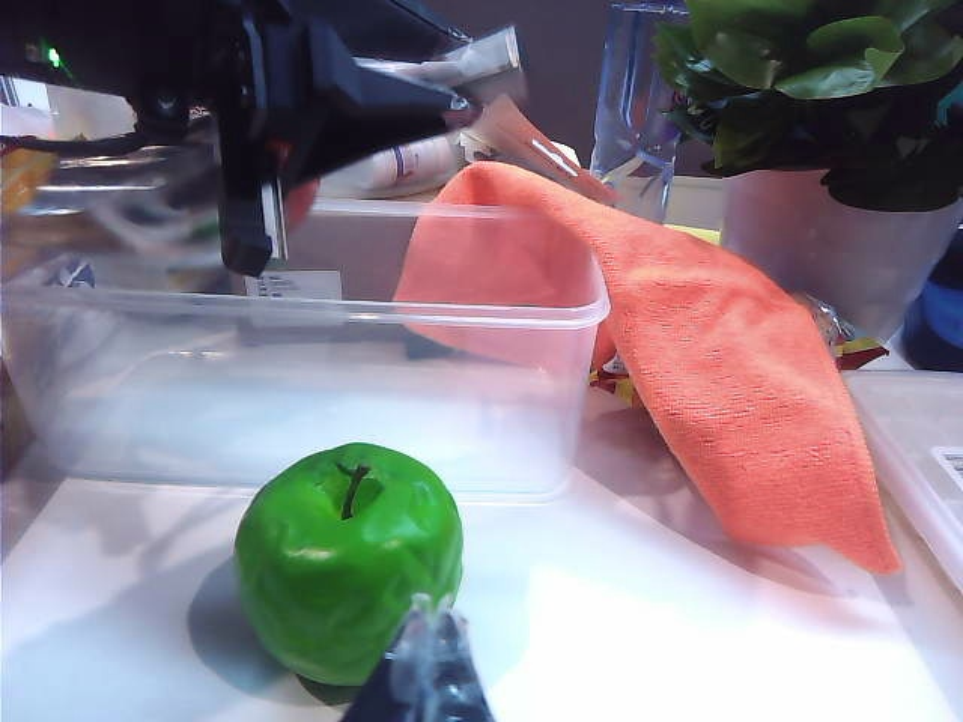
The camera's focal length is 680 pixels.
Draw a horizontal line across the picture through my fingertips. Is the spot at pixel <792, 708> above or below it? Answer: The spot at pixel <792, 708> appears below the fingertips in the picture.
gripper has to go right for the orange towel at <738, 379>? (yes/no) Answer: yes
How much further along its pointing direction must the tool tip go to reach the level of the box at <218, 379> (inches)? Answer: 7.6 inches in the pointing direction.
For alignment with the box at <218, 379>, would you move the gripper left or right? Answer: Confirmed: left.
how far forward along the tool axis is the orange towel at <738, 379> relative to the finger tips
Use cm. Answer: Approx. 19.6 centimeters.
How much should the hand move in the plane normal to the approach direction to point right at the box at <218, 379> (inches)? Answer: The in-plane displacement from the gripper axis to the box at <218, 379> amounts to 4.6 inches to the left and 3.4 inches down.
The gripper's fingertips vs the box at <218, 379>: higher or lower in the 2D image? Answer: The gripper's fingertips are lower in the 2D image.
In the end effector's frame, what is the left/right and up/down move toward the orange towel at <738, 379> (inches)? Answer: The gripper should go 4.5 inches to the right and 3.4 inches down.
